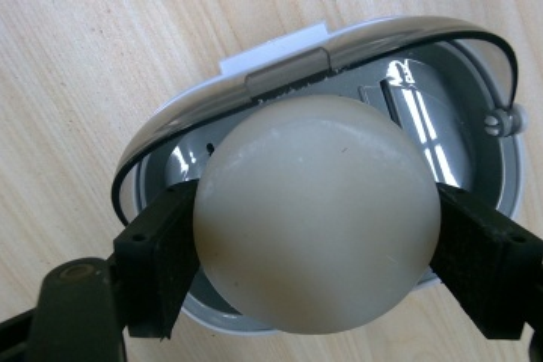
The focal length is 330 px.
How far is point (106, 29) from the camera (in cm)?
13.4
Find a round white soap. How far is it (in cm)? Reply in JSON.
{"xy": [317, 199], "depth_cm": 7.5}
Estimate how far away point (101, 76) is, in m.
0.139
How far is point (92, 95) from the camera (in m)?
0.141
